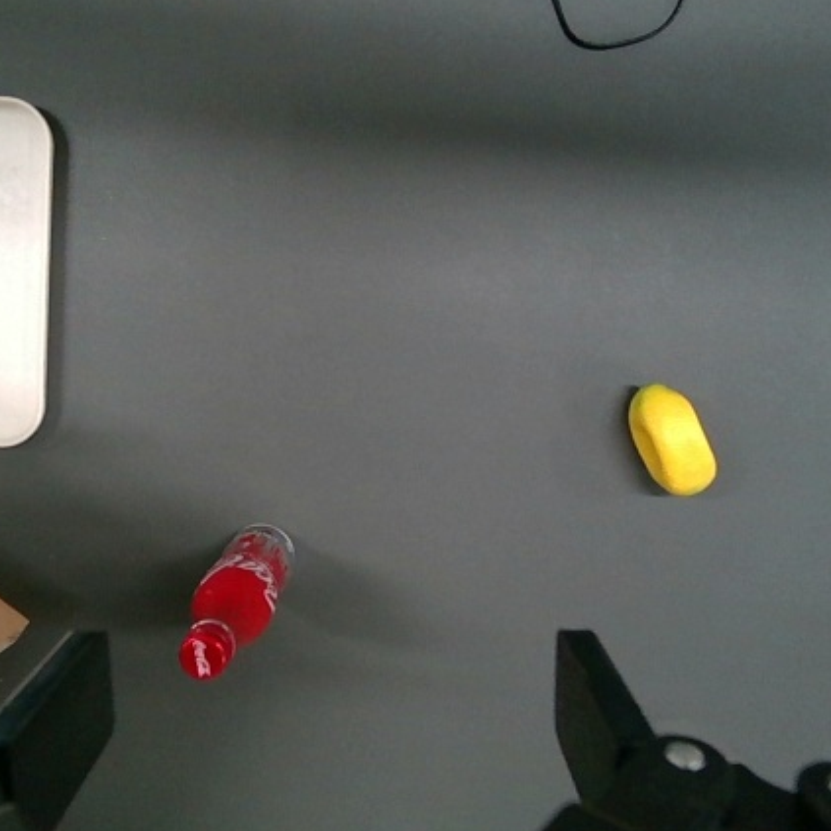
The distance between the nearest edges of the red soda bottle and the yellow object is 27 cm.
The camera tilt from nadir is 7°.
